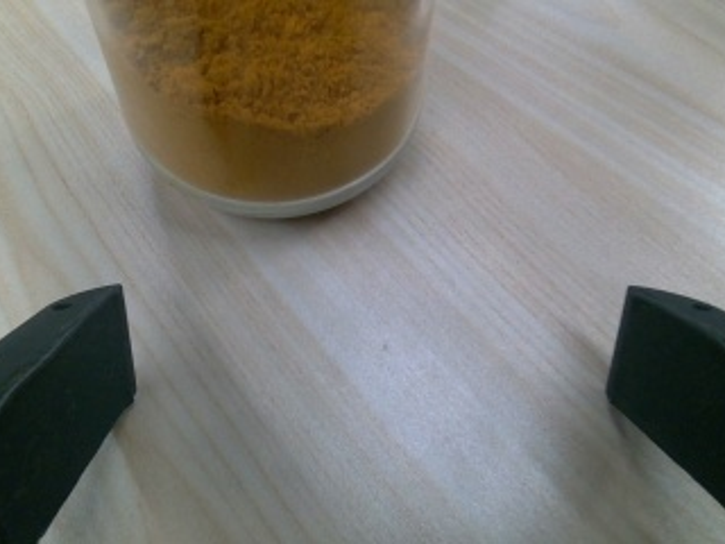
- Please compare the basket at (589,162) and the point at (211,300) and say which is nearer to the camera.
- basket not found
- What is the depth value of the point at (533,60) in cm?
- approximately 21.1 cm
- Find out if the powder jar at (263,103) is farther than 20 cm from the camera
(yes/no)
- no
